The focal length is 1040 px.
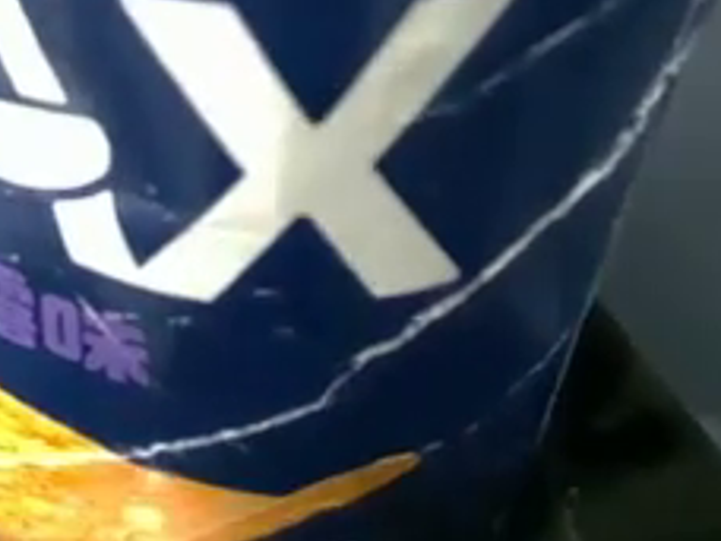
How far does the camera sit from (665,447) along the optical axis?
0.092 meters

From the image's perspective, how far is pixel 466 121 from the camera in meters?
0.049

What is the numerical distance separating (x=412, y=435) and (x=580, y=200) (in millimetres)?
19

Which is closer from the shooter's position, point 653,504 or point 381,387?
point 381,387

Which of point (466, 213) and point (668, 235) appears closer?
point (466, 213)

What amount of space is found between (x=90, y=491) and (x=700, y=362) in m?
0.156

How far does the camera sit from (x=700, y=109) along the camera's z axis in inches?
9.38

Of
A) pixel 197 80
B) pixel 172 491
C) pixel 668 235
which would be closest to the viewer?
pixel 197 80

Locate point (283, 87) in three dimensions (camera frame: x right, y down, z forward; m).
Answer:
(-0.003, -0.008, 0.044)

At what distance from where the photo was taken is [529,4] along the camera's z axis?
0.046 metres

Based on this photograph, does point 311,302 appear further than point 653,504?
No

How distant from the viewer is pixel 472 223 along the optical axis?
0.055m

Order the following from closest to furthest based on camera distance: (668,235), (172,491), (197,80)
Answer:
(197,80)
(172,491)
(668,235)

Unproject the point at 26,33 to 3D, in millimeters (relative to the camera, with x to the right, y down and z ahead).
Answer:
(-14, -10, 42)

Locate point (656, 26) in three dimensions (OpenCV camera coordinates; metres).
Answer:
(0.013, -0.011, 0.051)

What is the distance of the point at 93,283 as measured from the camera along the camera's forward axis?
2.08 inches

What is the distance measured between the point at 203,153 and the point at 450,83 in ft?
0.037

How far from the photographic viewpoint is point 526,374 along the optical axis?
0.071 m

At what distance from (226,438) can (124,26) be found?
30 millimetres

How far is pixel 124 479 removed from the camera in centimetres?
6.6

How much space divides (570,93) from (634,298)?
16.4 cm

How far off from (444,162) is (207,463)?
0.026 m

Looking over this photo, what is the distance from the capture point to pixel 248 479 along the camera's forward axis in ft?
0.219
